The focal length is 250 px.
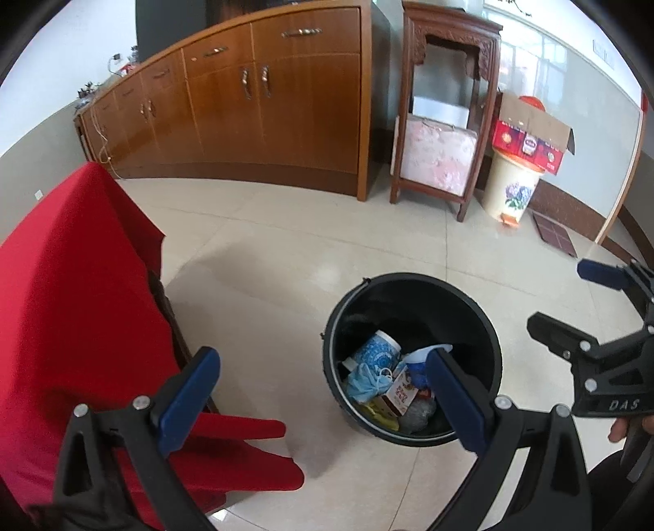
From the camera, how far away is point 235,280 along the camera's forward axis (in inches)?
26.97

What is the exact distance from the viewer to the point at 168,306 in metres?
0.58

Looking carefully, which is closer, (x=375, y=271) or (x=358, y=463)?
(x=358, y=463)

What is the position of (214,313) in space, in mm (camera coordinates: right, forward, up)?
(-276, 613, -91)

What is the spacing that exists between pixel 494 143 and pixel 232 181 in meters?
1.16

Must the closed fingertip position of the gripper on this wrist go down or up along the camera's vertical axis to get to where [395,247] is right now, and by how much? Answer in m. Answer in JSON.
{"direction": "up", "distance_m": 0.131}

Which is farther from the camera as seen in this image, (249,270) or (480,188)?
(480,188)

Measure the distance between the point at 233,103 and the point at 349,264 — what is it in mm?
786

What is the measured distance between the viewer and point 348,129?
2.410 ft

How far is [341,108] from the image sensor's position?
26.82 inches

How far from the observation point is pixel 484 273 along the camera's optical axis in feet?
2.19

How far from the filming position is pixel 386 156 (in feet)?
3.65

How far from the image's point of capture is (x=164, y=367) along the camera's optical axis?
240mm

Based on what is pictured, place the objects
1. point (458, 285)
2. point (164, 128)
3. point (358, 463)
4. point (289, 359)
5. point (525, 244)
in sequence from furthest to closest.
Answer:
point (164, 128) > point (525, 244) > point (458, 285) > point (289, 359) > point (358, 463)

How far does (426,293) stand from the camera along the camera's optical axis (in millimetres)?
360

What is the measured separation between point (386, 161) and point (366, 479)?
50.34 inches

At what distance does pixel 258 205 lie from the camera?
93.5 cm

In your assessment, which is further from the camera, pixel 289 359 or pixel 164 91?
pixel 164 91

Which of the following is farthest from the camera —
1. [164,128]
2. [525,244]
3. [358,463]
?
[164,128]

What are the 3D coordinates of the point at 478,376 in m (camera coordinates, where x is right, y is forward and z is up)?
(0.229, 0.288, -0.142)

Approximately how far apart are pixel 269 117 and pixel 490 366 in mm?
986

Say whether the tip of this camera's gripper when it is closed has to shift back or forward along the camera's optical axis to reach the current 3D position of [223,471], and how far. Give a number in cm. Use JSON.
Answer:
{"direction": "forward", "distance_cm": 3.5}

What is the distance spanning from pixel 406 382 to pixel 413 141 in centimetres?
75.6

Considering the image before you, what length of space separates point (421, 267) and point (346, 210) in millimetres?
351

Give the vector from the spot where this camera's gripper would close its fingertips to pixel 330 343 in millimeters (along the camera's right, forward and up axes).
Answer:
(13, 159, -42)

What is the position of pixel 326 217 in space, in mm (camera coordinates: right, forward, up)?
(24, 861, 213)

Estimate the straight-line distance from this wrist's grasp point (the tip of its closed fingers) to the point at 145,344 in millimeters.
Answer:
217
